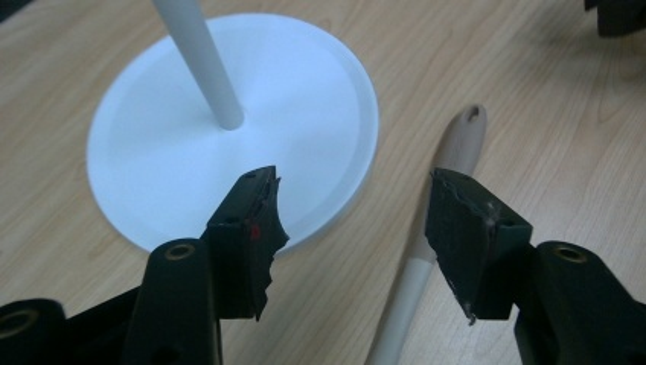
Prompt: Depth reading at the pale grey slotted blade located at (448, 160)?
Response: ~210 mm.

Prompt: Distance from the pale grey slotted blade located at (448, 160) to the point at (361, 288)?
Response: ~97 mm.

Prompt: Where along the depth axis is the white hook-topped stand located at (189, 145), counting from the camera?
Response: ~230 mm.

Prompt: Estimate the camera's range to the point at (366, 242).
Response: ~205 mm.

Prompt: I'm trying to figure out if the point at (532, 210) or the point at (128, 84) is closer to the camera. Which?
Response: The point at (532, 210).

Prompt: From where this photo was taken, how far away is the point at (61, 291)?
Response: ~205 mm.

